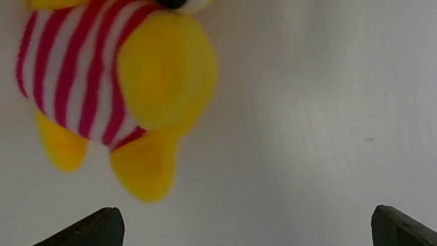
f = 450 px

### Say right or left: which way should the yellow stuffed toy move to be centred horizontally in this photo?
right

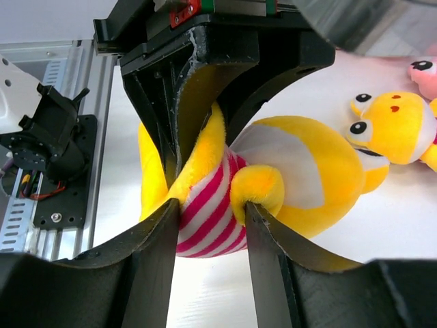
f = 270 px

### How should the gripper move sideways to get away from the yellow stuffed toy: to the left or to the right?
left

